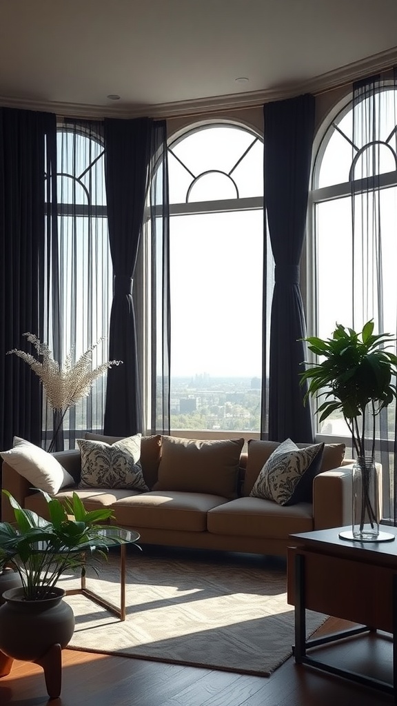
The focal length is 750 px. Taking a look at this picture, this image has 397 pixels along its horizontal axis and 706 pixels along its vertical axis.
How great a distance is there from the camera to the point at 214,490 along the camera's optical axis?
18.4ft

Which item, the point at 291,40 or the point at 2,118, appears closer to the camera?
the point at 291,40

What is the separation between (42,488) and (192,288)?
242cm

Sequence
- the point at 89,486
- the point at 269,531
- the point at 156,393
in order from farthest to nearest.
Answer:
the point at 156,393 > the point at 89,486 > the point at 269,531

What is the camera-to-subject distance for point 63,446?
22.3 feet

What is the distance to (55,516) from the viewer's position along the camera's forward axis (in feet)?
10.7

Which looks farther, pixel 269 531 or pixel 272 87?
pixel 272 87

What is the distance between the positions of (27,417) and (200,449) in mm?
1803

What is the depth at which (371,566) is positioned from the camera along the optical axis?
128 inches

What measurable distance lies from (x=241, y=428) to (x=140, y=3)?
357 centimetres

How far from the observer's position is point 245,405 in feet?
22.0

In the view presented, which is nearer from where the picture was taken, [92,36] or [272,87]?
[92,36]

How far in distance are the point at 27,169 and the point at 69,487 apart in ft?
9.62

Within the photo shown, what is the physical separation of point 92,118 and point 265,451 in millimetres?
3563

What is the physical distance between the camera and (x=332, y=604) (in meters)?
3.42

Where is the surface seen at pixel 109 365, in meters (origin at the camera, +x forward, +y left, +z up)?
(6.42, 0.76, -0.10)

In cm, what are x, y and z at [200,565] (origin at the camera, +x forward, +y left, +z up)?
(520, -1, -148)

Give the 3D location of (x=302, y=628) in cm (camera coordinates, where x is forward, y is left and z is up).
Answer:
(348, -49, -128)

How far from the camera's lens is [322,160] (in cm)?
648

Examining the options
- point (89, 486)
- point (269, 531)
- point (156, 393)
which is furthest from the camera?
point (156, 393)

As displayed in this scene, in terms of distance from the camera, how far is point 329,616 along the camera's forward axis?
4.14 meters

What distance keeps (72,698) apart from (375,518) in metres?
1.55

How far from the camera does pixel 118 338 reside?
6820mm
